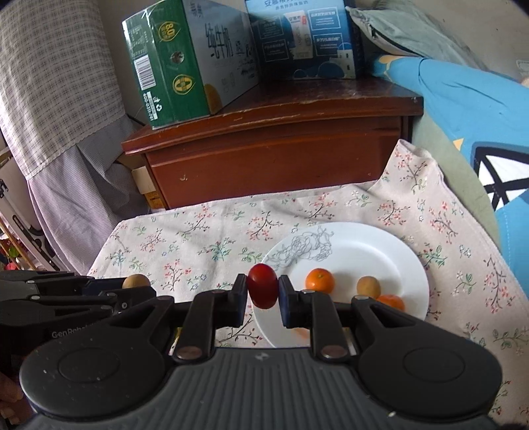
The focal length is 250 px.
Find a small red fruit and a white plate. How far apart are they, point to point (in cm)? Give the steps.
Small red fruit: pixel (263, 290), depth ≈ 13.8 cm
White plate: pixel (347, 245), depth ≈ 31.4 cm
Offset across the image ≈ 11.4 cm
Depth offset = 31.4 - 13.8 = 17.6 cm
Distance = sqrt(offset across the image^2 + depth offset^2) = sqrt(11.4^2 + 17.6^2) = 21.0 cm
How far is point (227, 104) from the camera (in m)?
0.38
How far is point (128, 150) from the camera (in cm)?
37.9
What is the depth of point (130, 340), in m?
0.06
